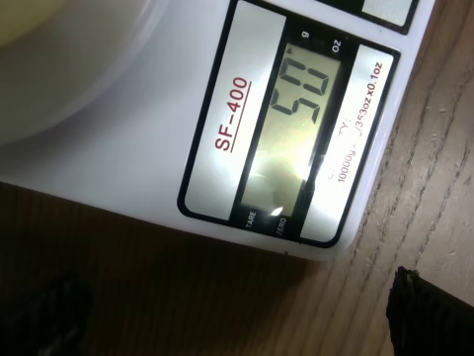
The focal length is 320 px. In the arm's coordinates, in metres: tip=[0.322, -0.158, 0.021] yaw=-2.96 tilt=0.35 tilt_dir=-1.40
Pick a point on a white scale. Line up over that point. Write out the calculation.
White scale: at (226, 146)
Spot straight below the gripper: (239, 256)
Gap right in the picture ≈ -0.004 m
Gap up in the picture ≈ 0.042 m
Picture right, in the arm's axes = (cos(yaw), sin(yaw)) = (cos(-2.96), sin(-2.96)) = (-0.984, -0.181)
Picture up, in the arm's axes = (-sin(yaw), cos(yaw)) = (0.181, -0.984)
Move = gap right * picture right + gap up * picture up = -0.004 * (-0.984, -0.181) + 0.042 * (0.181, -0.984) = (0.012, -0.041) m
New position = tip + move = (0.322, -0.158) + (0.012, -0.041) = (0.334, -0.199) m
Length of the move = sqrt(0.012^2 + (-0.041)^2) = 0.043 m
Lined up before the move (within 0.02 m)? 0.043 >= 0.02, so no
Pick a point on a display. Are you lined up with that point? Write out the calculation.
Display: at (307, 72)
Spot straight below the gripper: (239, 256)
Gap right in the picture ≈ 0.021 m
Gap up in the picture ≈ 0.065 m
Picture right, in the arm's axes = (cos(yaw), sin(yaw)) = (cos(-2.96), sin(-2.96)) = (-0.984, -0.181)
Picture up, in the arm's axes = (-sin(yaw), cos(yaw)) = (0.181, -0.984)
Move = gap right * picture right + gap up * picture up = 0.021 * (-0.984, -0.181) + 0.065 * (0.181, -0.984) = (-0.009, -0.068) m
New position = tip + move = (0.322, -0.158) + (-0.009, -0.068) = (0.313, -0.226) m
Length of the move = sqrt((-0.009)^2 + (-0.068)^2) = 0.069 m
Lined up (within 0.02 m)? 0.069 >= 0.02, so no
